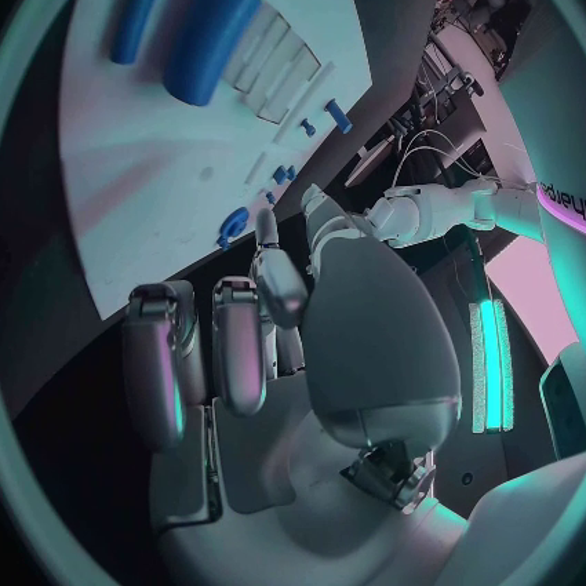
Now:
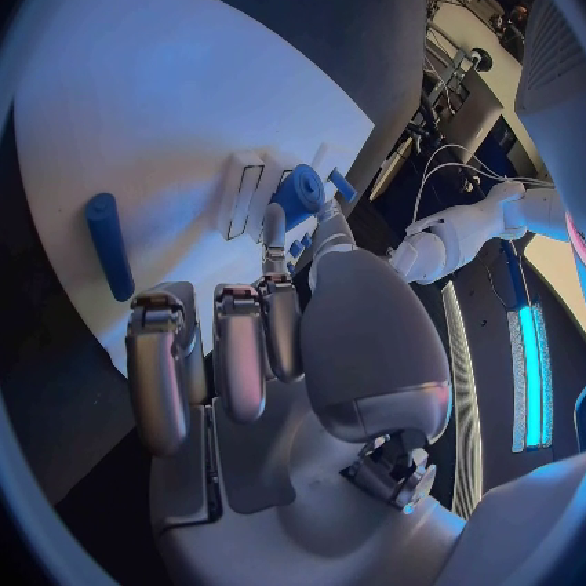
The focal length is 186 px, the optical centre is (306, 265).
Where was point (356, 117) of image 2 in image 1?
[361, 60]
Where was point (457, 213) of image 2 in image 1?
[433, 188]
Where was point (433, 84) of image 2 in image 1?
[424, 91]
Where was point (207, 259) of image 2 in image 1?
[204, 112]
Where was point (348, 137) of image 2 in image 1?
[350, 75]
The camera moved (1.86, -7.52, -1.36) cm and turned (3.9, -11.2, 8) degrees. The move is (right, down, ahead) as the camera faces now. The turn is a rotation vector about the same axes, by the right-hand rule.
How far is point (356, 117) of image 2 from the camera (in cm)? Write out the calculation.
Match in image 1: (361, 60)
Lens distortion: too large to triangulate
Depth by eye ~ 20.9 cm
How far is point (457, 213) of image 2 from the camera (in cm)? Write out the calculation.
Match in image 1: (433, 188)
Lens distortion: too large to triangulate
Depth by eye ~ 32.2 cm
